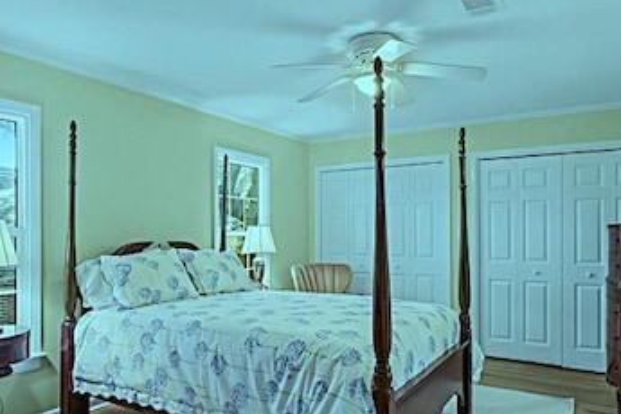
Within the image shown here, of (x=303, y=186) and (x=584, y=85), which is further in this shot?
(x=303, y=186)

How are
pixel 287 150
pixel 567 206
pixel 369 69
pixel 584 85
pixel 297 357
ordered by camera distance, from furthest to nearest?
1. pixel 287 150
2. pixel 567 206
3. pixel 584 85
4. pixel 369 69
5. pixel 297 357

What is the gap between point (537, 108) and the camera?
5281mm

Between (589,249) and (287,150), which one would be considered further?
(287,150)

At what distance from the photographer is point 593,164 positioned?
522 cm

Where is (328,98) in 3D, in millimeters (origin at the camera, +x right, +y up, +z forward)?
(150, 962, 4728)

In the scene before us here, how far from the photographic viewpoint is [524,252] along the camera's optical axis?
5496mm

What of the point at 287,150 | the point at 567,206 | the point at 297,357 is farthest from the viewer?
the point at 287,150

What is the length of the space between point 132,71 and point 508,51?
8.85ft

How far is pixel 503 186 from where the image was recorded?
5.63 meters

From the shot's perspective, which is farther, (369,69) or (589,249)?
(589,249)

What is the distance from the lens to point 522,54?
371 cm

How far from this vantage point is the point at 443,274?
19.4 ft

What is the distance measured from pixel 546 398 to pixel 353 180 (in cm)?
326

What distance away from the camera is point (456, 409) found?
3.88 meters

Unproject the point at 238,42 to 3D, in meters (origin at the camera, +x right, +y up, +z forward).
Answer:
(-0.47, 1.05, 3.40)

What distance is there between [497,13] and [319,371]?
85.5 inches

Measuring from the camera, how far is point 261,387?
257 cm

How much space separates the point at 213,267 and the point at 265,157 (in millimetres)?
1994

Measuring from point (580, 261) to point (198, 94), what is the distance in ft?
13.0

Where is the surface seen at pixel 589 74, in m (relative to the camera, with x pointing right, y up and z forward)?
(2.15, 1.02, 4.21)

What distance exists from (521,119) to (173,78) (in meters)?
3.51

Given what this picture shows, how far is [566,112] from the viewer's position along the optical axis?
5.31 m
